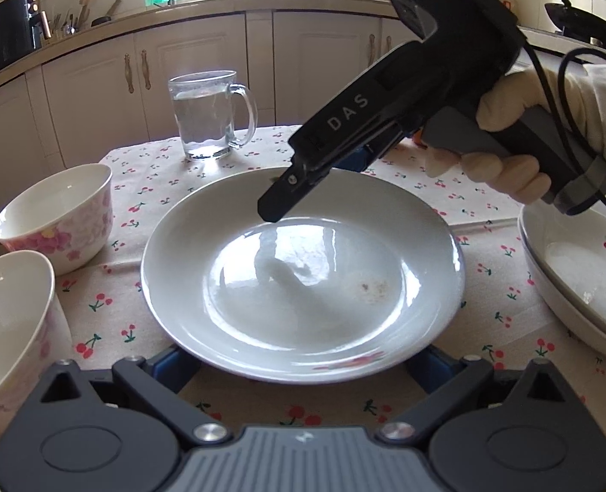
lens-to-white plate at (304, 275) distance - 7.2 inches
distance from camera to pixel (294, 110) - 41.5 inches
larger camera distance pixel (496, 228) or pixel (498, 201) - pixel (498, 201)
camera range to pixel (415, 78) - 4.6 inches
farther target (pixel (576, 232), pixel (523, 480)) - pixel (576, 232)
